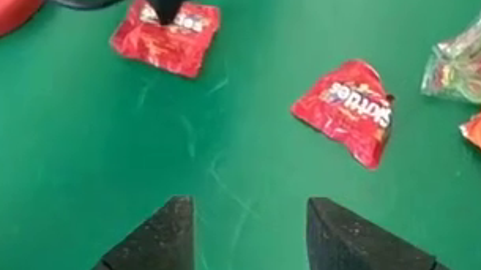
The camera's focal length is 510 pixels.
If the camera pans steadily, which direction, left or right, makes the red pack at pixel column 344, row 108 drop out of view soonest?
left
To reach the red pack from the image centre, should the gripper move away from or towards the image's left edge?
away from
